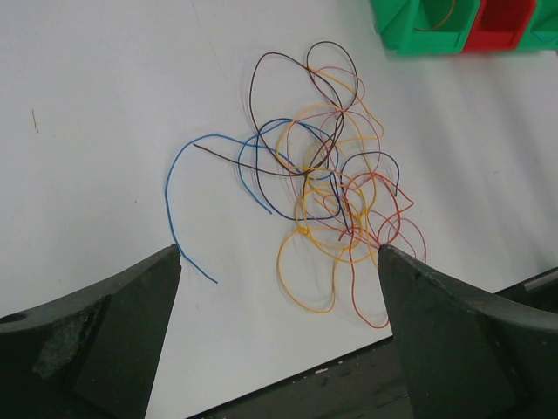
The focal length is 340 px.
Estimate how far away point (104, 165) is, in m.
0.346
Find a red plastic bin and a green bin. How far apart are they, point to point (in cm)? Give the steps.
Red plastic bin: at (502, 21), depth: about 56.0 cm
Green bin: at (410, 30), depth: about 45.9 cm
Gap in the image plane: about 20.4 cm
Depth gap = 56.0 - 45.9 = 10.1 cm
Total distance = sqrt(gap in the image plane^2 + depth gap^2) = sqrt(20.4^2 + 10.1^2) = 22.8 cm
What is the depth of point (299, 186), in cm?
41.2
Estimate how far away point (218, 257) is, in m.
0.364
